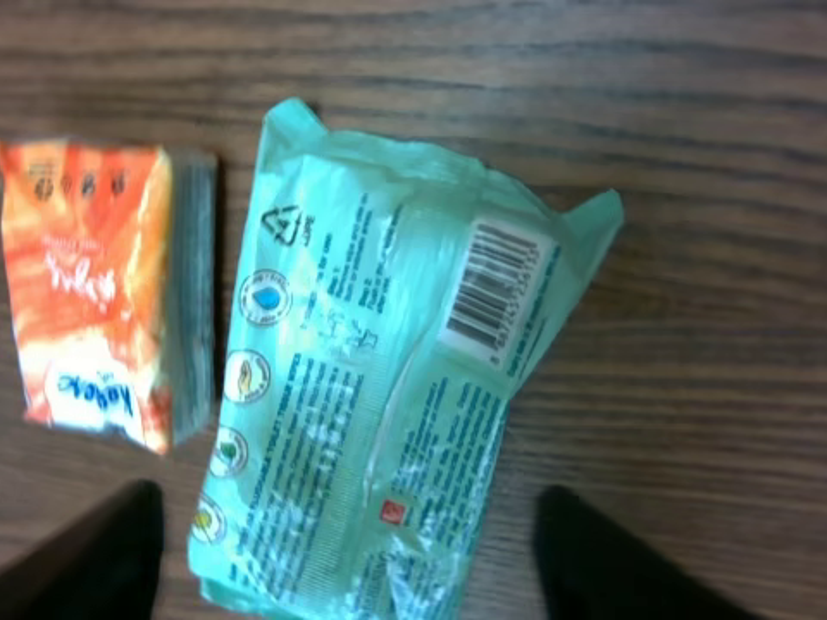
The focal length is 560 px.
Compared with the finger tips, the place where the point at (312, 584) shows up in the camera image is lower.
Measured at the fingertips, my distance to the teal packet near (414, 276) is 50mm.
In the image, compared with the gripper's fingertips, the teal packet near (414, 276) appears higher.
